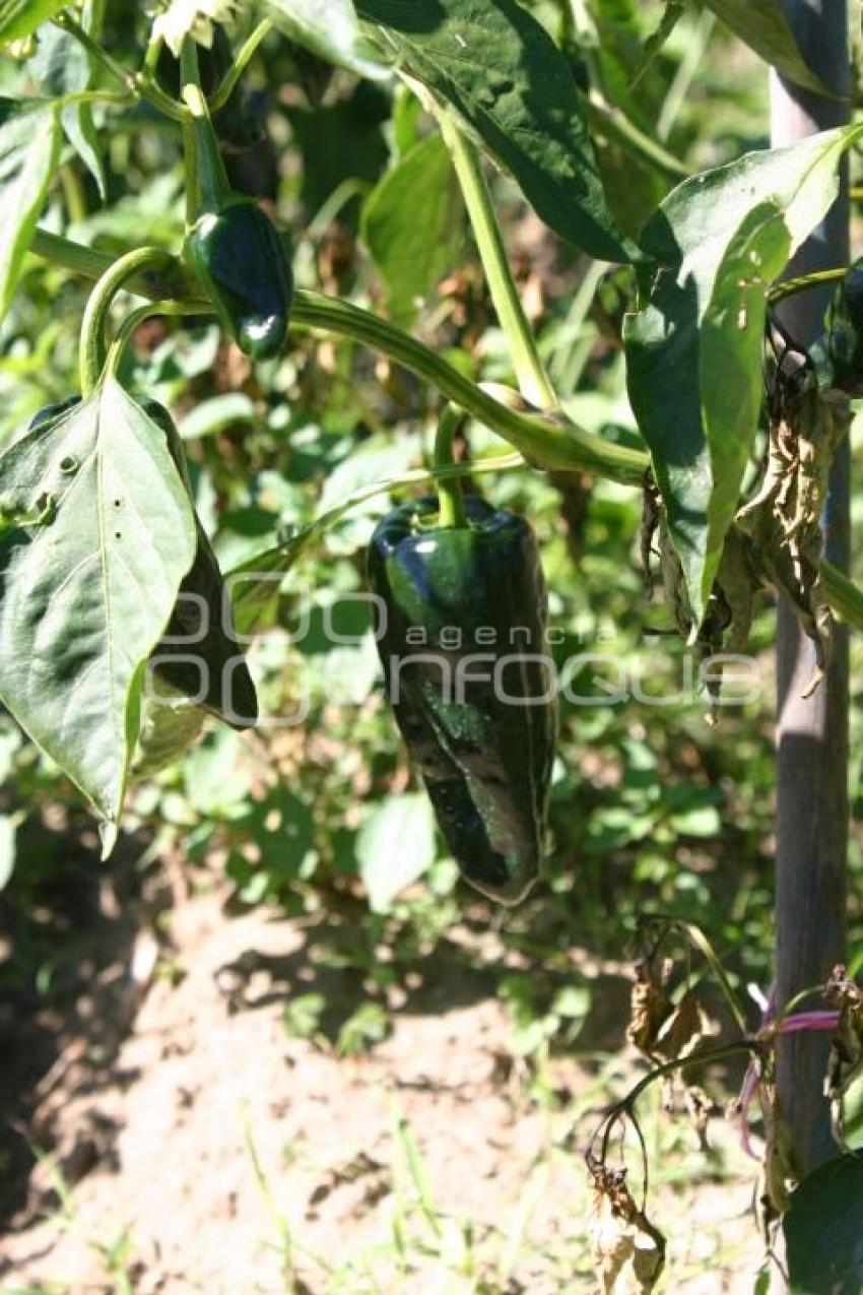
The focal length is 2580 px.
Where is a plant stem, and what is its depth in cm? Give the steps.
Pixel: (496, 268)
Endpoints: (446, 111), (543, 408)
Span in pixels = sqrt((543 - 446)^2 + (408 - 111)^2) = 312 px
True span ≈ 8.4 cm
Depth = focal length * true span / span in pixels = 2580 * 8.4 / 312 = 69.5 cm
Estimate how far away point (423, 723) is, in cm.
77.6
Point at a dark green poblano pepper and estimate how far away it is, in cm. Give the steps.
Pixel: (470, 678)
Endpoints: (435, 500), (509, 900)
Span in pixels = sqrt((509 - 435)^2 + (900 - 500)^2) = 407 px
True span ≈ 12.0 cm
Depth = focal length * true span / span in pixels = 2580 * 12.0 / 407 = 76.1 cm
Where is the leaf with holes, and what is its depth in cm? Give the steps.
Pixel: (717, 332)
Endpoints: (693, 616), (755, 153)
Span in pixels = sqrt((755 - 693)^2 + (616 - 153)^2) = 467 px
True span ≈ 10.6 cm
Depth = focal length * true span / span in pixels = 2580 * 10.6 / 467 = 58.6 cm
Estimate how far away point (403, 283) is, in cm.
88.2
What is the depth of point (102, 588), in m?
0.59
